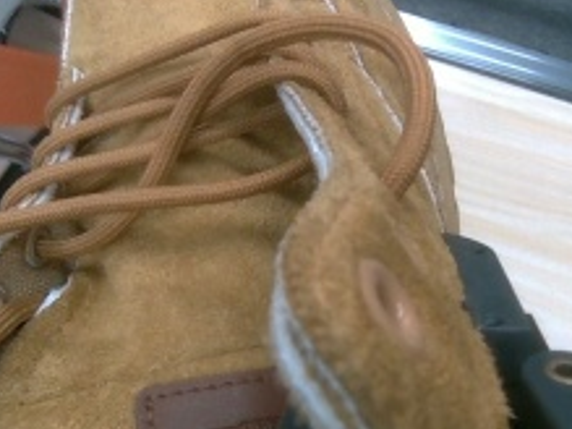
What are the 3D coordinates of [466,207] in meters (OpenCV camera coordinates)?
(0.124, -0.005, 0.376)

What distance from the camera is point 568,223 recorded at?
36.8 centimetres

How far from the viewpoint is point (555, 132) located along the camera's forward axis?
0.403 metres

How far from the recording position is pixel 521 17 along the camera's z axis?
52.94 inches

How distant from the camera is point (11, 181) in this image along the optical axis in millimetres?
330

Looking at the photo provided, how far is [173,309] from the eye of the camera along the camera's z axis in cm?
13.2

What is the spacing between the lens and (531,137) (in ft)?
1.314

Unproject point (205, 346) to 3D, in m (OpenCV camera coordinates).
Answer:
(-0.017, 0.028, 0.125)

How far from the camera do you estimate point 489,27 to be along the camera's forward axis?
1324 millimetres

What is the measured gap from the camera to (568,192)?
37.9 centimetres

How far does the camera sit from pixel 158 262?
13.9 centimetres

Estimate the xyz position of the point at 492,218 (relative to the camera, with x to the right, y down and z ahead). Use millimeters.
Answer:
(141, 2, 371)
